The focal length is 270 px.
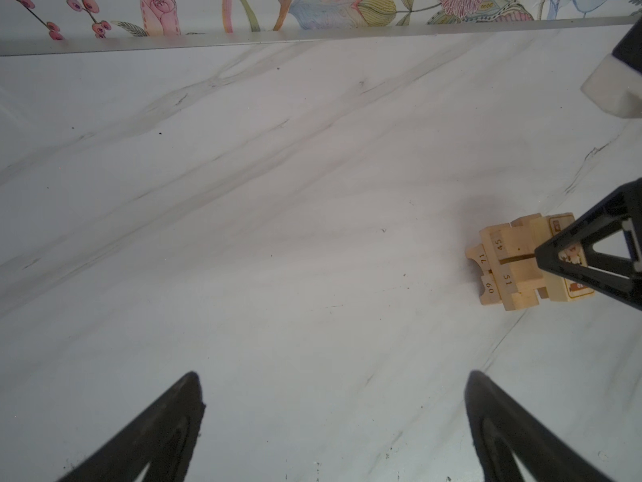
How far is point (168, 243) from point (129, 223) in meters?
0.048

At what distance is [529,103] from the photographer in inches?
14.70

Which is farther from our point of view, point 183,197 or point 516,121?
point 516,121

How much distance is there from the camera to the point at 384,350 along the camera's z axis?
27.7 cm

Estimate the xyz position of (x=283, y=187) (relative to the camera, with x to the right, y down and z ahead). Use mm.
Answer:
(-43, -59, 322)

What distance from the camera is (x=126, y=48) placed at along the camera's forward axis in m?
0.380

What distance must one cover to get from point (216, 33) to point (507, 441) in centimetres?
51.7

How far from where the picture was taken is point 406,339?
28.1 cm

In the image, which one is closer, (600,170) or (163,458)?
(163,458)

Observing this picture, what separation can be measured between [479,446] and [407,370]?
200 millimetres

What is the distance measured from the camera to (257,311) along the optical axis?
28.4 centimetres

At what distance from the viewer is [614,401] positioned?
0.270 m

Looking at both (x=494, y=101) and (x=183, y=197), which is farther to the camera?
(x=494, y=101)

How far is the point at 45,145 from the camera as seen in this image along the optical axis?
0.325 metres

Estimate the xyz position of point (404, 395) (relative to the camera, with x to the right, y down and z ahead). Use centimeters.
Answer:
(8.3, 14.2, 26.6)

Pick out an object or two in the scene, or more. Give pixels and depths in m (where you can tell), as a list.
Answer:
- printed block (560,223)
- tower (508,268): 0.232 m

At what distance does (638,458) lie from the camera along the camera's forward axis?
257 mm

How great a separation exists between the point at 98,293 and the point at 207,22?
1.207 feet
